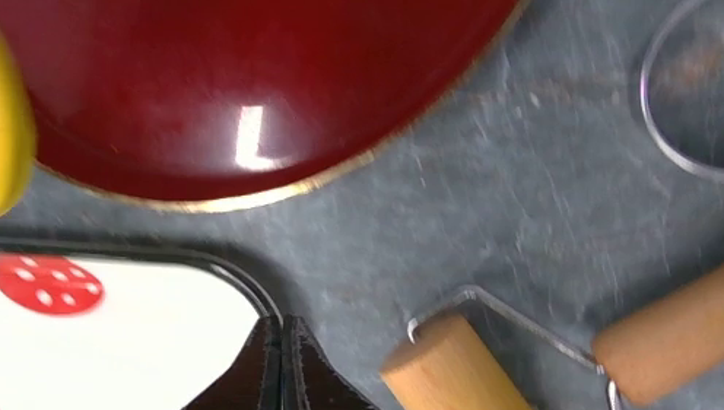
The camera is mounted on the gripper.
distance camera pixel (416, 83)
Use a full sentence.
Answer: The distance from the camera to pixel (416, 83) is 248 mm.
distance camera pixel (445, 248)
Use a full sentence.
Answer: The distance from the camera to pixel (445, 248) is 262 mm.
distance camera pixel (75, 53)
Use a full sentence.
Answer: The distance from the camera to pixel (75, 53) is 277 mm.
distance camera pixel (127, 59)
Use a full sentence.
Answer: The distance from the camera to pixel (127, 59) is 273 mm.
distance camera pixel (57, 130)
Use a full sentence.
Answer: The distance from the camera to pixel (57, 130) is 284 mm.
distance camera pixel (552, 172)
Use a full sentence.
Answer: The distance from the camera to pixel (552, 172) is 250 mm.
